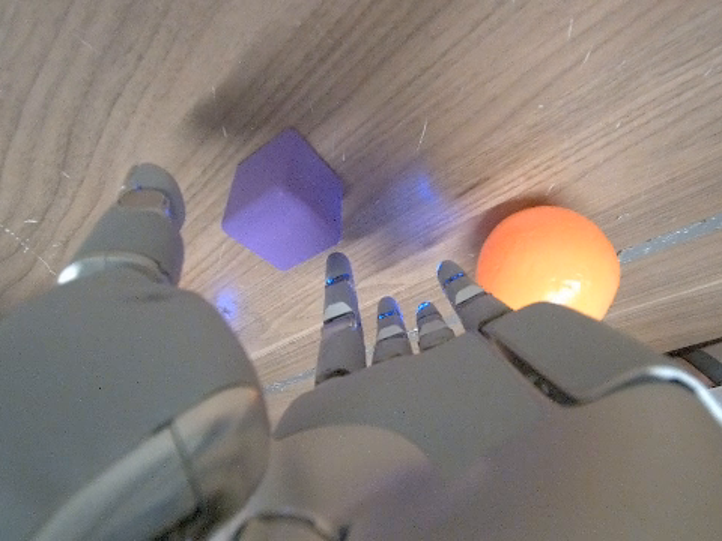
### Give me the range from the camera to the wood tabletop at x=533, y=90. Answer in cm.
14.9 centimetres.

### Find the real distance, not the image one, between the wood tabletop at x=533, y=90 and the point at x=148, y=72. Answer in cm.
16.4 centimetres.

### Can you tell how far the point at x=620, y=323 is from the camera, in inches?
12.9 inches.

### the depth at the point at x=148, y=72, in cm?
14.4 centimetres.

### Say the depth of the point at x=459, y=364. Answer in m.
0.070 metres.

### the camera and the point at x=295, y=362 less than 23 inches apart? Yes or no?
Yes.

